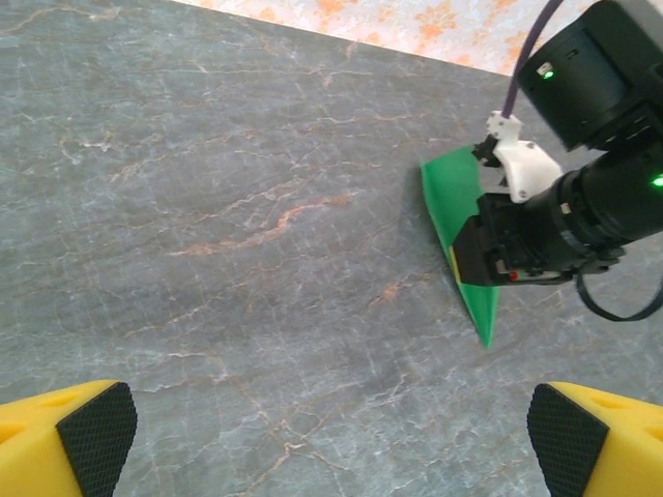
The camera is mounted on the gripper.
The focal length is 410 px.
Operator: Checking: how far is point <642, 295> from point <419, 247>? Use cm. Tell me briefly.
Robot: In the real scene, point <642, 295> and point <419, 247> are separated by 28.3 centimetres, point to point.
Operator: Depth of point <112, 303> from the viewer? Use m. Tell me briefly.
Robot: Point <112, 303> has a depth from the camera of 0.289 metres.
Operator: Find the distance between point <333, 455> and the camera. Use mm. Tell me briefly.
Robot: The camera is separated from point <333, 455> by 286 millimetres.
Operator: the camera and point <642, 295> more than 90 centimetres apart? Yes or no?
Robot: No
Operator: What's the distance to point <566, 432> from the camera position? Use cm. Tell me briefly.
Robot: The camera sees point <566, 432> at a depth of 8.0 centimetres.
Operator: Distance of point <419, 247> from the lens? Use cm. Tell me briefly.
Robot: Along the camera's viewing axis, point <419, 247> is 39.5 centimetres out.
